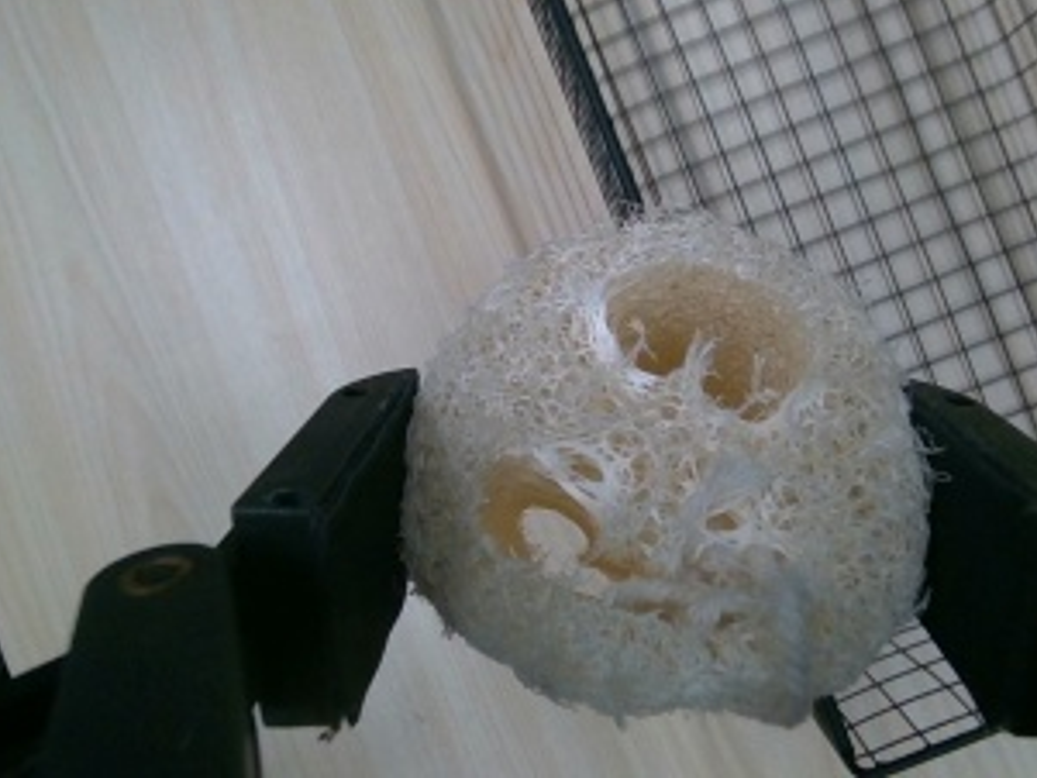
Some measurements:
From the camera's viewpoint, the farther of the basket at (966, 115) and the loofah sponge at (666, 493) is the basket.
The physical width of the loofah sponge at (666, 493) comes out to 6 centimeters.
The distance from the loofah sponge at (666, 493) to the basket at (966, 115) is 24 centimeters.
